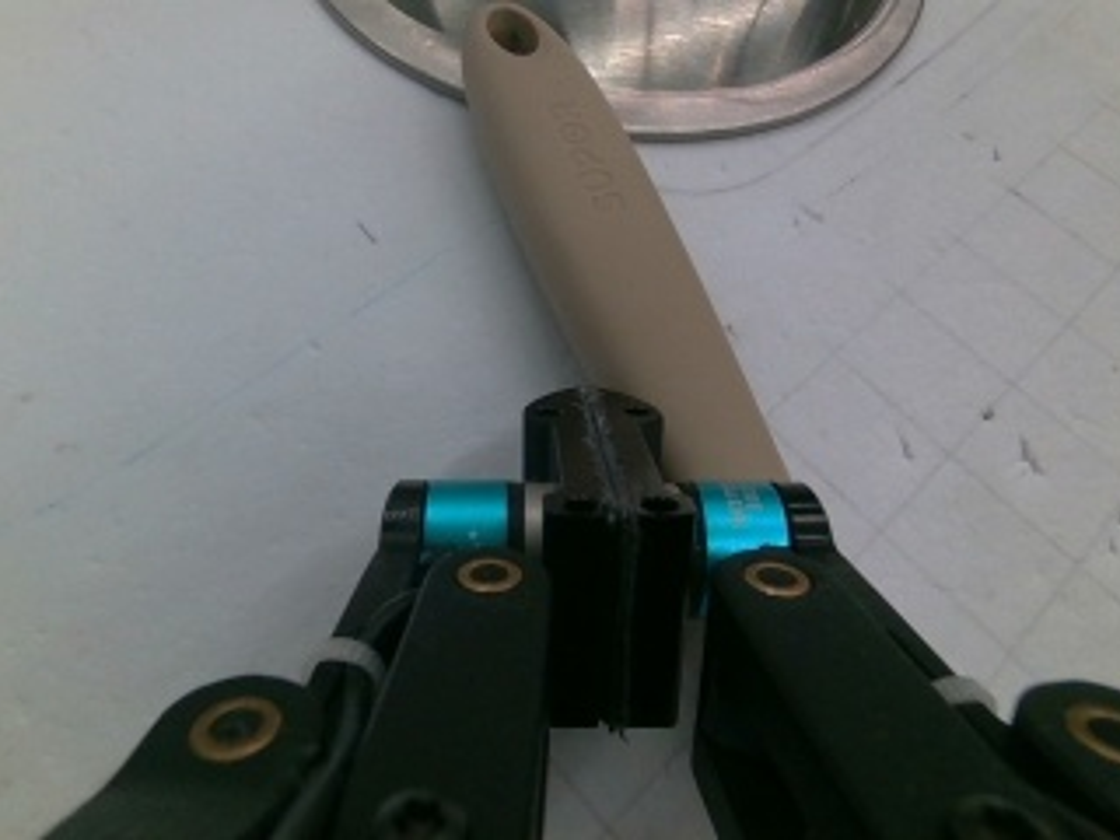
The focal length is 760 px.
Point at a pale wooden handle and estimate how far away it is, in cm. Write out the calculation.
Location: (586, 211)
Edges: (544, 287), (671, 226)
Span in pixels = √((671 − 544)² + (287 − 226)²) = 141 px
Real span ≈ 2.1 cm
Depth = focal length × real span / span in pixels = 760 × 2.1 / 141 = 11.3 cm
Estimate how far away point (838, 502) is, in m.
0.117
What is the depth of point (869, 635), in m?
0.060
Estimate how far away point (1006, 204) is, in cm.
14.8
